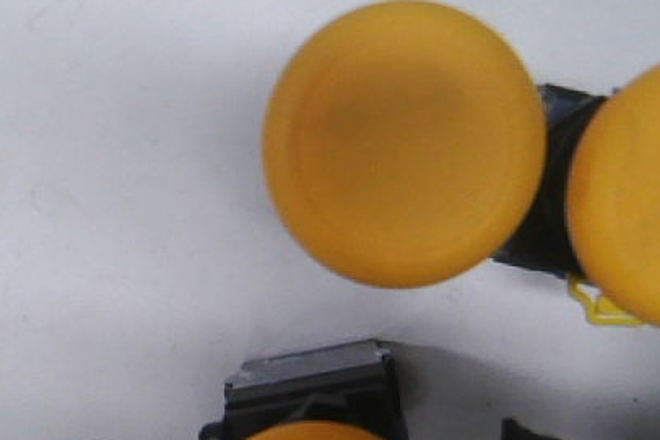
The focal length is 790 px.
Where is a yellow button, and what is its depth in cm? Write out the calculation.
Pixel: (407, 124)
Endpoints: (277, 206), (531, 79)
Apparent span = sqrt((531 - 277)^2 + (206 - 79)^2) = 284 px
Actual span ≈ 3.8 cm
Distance from the camera = focal length * actual span / apparent span = 790 * 3.8 / 284 = 10.6 cm
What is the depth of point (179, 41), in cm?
17.7
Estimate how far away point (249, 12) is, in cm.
17.6
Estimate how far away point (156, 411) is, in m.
0.19
